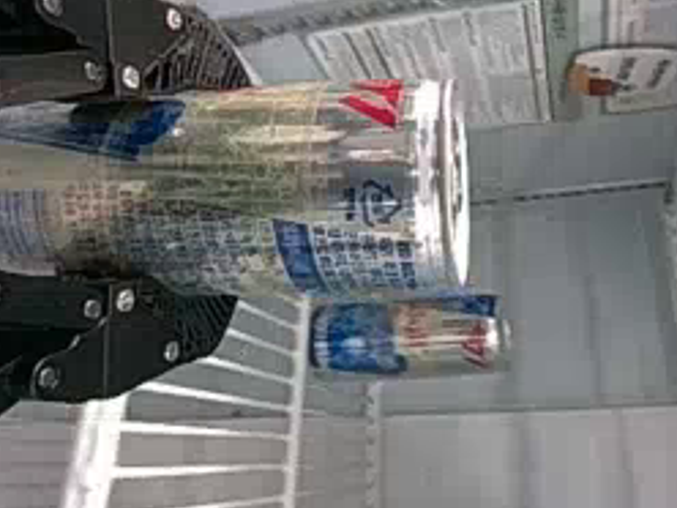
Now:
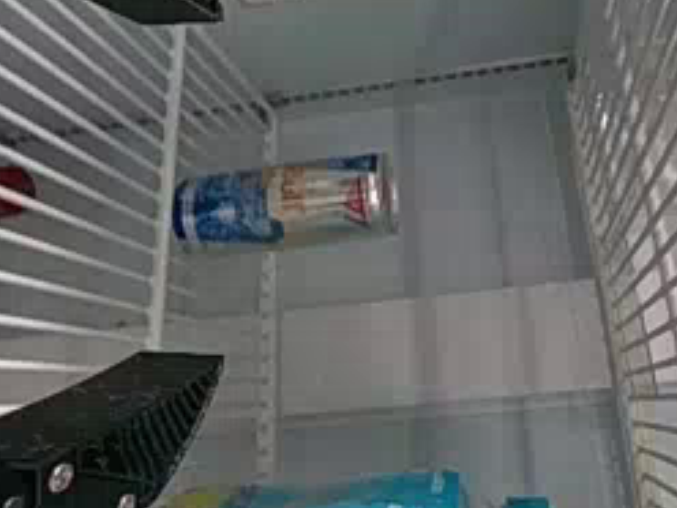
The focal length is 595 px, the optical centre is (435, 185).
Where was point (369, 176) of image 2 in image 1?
[488, 319]
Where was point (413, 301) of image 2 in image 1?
[510, 416]
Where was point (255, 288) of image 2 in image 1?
[362, 394]
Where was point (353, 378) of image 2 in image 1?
[453, 489]
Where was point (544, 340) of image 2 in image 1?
[642, 466]
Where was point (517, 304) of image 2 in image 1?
[614, 426]
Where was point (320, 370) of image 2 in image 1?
[421, 477]
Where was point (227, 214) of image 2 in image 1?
[357, 346]
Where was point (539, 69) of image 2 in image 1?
[635, 192]
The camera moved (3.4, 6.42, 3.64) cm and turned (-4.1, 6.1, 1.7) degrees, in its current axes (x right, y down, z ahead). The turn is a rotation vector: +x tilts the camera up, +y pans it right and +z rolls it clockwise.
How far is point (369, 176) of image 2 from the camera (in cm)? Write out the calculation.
Match in image 1: (488, 319)
Lens distortion: small
With the camera's turn undone = (488, 319) rotated by (4.1, -6.1, -1.7) degrees = (427, 274)
Disparity in y = 274 - 176 = 98 px
Pixels from centre = 274 - 185 = 89 px
Depth = (focal length · move down - pixels from centre · move ahead) / disparity = (595 · 6.42 - 89 · 3.64) / 98 = (3819.9 - 323.96) / 98 = 3495.94 / 98 = 35.7 cm
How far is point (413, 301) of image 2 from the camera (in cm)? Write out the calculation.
Match in image 1: (510, 416)
Lens distortion: small
With the camera's turn undone = (510, 416) rotated by (4.1, -6.1, -1.7) degrees = (451, 365)
Disparity in y = 365 - 301 = 64 px
Pixels from centre = 365 - 185 = 180 px
Depth = (focal length · move down - pixels from centre · move ahead) / disparity = (595 · 6.42 - 180 · 3.64) / 64 = (3819.9 - 655.2) / 64 = 3164.7 / 64 = 49.4 cm
